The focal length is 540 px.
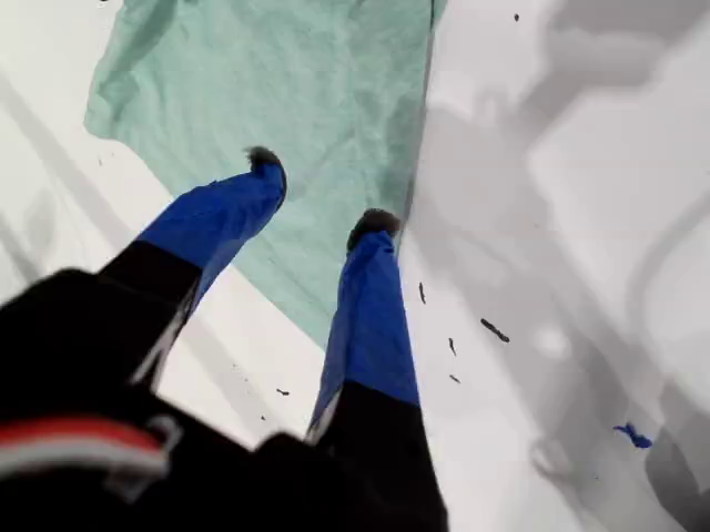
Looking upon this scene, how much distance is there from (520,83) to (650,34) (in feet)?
0.156

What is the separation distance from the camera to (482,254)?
0.251m

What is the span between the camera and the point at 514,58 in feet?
0.737

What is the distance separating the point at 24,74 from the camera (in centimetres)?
46.2

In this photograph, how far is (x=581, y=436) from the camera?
0.243 metres

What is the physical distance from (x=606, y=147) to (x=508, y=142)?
0.126 feet

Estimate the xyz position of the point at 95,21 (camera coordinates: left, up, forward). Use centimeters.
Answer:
(17.6, 16.9, 37.9)

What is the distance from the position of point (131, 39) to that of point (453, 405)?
0.989ft

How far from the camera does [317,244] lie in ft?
1.012

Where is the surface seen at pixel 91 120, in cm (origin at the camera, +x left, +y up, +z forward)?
(19.6, 11.1, 41.5)

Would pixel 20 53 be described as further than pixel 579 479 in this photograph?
Yes

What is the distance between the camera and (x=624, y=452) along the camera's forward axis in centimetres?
23.4

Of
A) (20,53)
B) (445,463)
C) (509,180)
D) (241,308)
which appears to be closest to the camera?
(509,180)

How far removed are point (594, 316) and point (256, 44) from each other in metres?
0.216

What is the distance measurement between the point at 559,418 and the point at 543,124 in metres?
0.130

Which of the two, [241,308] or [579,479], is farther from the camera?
[241,308]

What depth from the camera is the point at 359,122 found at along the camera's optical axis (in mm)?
270

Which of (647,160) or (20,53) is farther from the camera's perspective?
(20,53)

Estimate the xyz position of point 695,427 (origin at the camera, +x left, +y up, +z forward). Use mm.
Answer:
(-136, -64, 217)

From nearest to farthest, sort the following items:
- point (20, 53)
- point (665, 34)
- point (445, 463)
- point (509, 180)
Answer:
point (665, 34), point (509, 180), point (445, 463), point (20, 53)

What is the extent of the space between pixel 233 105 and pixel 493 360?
202mm

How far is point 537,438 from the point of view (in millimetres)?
255

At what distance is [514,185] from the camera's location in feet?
0.774
